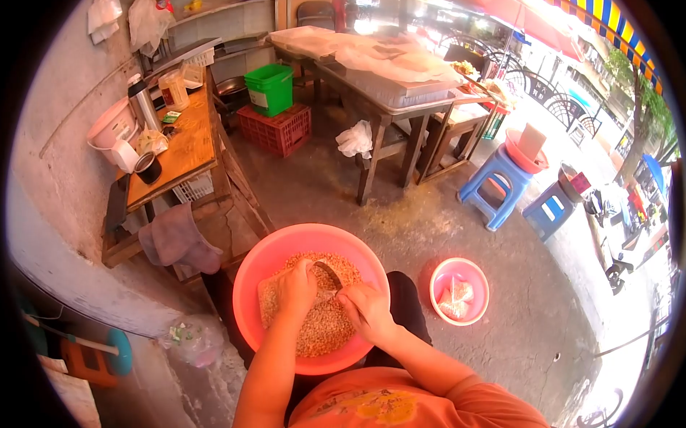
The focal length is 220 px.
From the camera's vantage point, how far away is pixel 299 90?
191.4 cm

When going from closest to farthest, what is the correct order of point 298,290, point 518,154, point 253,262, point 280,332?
1. point 280,332
2. point 298,290
3. point 253,262
4. point 518,154

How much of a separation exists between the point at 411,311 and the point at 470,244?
782mm

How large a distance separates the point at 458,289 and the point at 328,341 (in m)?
0.704

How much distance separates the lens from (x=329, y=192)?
1.193m

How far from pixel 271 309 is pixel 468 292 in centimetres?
84.7

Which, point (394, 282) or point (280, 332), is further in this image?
point (394, 282)

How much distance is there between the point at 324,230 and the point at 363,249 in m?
0.102

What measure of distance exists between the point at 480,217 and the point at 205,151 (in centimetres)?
136.5

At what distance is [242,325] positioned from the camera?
1.215 ft

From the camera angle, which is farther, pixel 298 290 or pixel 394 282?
pixel 394 282

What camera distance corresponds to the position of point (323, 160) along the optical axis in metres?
1.312

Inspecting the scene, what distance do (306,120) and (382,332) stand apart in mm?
1290

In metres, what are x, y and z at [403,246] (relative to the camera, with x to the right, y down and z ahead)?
(0.294, 0.157, 1.051)

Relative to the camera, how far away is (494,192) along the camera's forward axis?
1.329 m

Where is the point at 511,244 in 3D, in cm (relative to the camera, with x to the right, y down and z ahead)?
(104.0, 18.8, 108.4)

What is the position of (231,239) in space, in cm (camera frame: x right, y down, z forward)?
(-54.6, 12.4, 99.2)

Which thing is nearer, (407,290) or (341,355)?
(341,355)

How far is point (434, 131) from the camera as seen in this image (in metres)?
1.062

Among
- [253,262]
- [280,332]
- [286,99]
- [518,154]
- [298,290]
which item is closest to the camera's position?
[280,332]

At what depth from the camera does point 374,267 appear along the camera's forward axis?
0.466 metres

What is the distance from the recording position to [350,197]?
118.9 cm

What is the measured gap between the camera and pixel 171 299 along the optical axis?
0.566m
